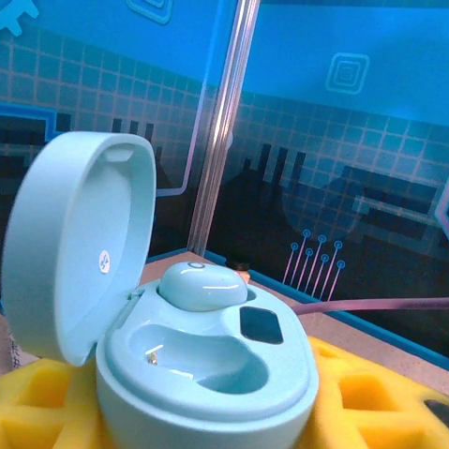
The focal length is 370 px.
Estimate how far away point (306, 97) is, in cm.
78.9
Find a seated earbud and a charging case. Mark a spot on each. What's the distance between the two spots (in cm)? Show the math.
Seated earbud: pixel (195, 286), depth ~ 7.9 cm
Charging case: pixel (214, 370), depth ~ 6.6 cm
Gap across the image ~ 1.4 cm
Depth gap = 7.9 - 6.6 = 1.3 cm
Straight-line distance = sqrt(gap across the image**2 + depth gap**2) = sqrt(1.4**2 + 1.3**2) = 1.9 cm
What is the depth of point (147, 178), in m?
0.093
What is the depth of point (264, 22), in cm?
81.7
